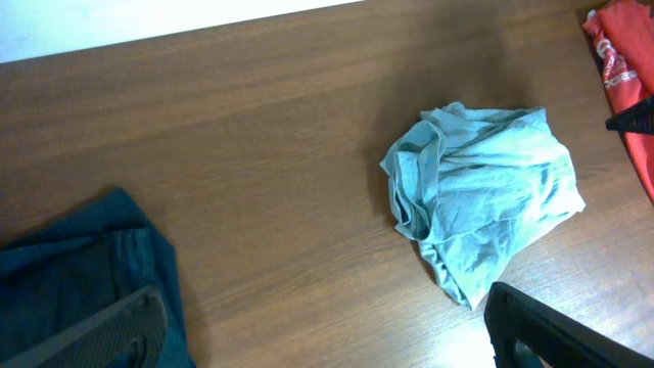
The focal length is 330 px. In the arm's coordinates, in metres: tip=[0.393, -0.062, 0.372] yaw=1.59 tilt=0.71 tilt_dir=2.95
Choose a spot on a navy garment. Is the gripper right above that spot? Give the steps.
Navy garment: pixel (78, 265)
Where the gripper would land: (278, 271)
Gap right in the picture ≈ -0.232 m
Gap up in the picture ≈ 0.006 m
Picture right, in the arm's axes = (cos(yaw), sin(yaw)) = (cos(1.59), sin(1.59)) = (-0.019, 1.000)
Picture up, in the arm's axes = (-sin(yaw), cos(yaw)) = (-1.000, -0.019)
Move = gap right × picture right + gap up × picture up = -0.232 × (-0.019, 1.000) + 0.006 × (-1.000, -0.019) = (-0.002, -0.232) m
New position = tip + move = (0.393, -0.062) + (-0.002, -0.232) = (0.391, -0.294) m
Length of the move = √((-0.002)² + (-0.232)²) = 0.232 m
Lined up (within 0.02 m)? 0.232 ≥ 0.02, so no
